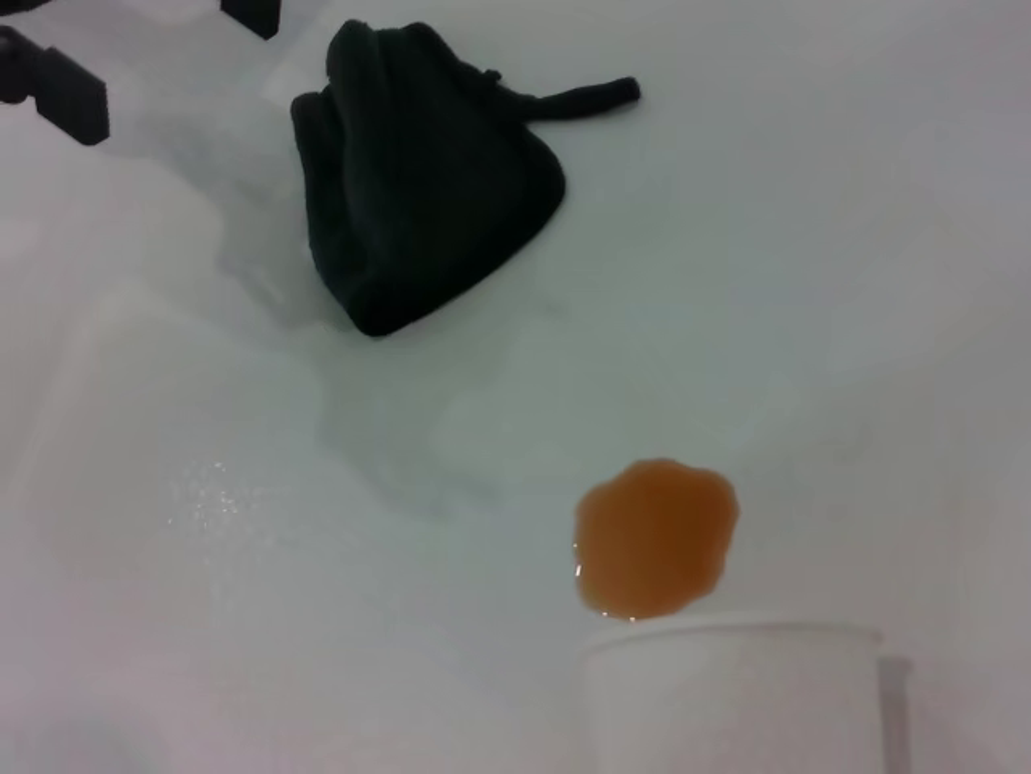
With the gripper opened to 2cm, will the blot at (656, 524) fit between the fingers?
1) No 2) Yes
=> 1
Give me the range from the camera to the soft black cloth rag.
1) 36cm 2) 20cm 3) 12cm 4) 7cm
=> 1
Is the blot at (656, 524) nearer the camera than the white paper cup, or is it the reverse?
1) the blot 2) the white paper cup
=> 2
